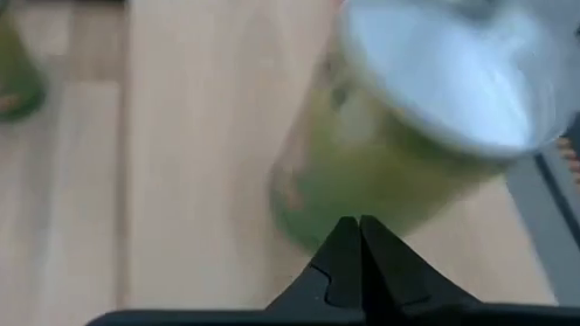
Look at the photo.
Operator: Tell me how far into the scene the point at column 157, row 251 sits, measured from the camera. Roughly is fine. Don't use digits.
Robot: one hundred thirty-six millimetres
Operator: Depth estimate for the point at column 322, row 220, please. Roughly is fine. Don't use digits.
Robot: one hundred thirty-seven millimetres
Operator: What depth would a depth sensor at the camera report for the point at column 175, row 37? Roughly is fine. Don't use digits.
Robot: one hundred eighty-two millimetres
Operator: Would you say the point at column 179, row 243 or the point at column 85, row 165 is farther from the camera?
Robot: the point at column 85, row 165
